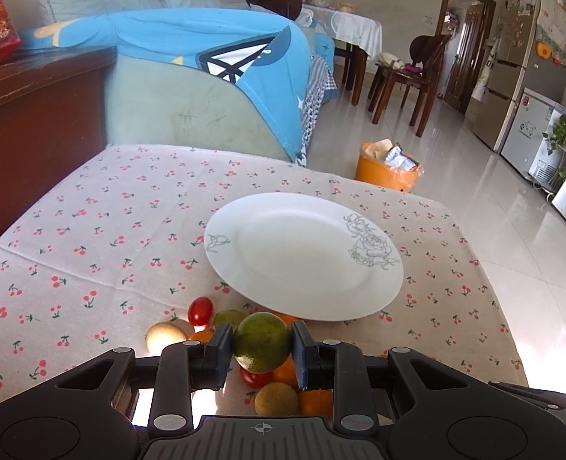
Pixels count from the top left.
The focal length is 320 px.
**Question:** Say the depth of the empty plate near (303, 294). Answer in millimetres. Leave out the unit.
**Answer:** 280

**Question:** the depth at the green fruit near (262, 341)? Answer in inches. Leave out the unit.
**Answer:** 5.2

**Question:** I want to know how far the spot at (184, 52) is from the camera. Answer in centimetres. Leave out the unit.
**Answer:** 40.0

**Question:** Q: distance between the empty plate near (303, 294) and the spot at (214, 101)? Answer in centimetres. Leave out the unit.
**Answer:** 32.2

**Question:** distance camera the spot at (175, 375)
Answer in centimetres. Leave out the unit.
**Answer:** 7.6

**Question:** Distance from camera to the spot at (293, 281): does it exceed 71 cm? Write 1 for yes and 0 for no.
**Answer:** 0

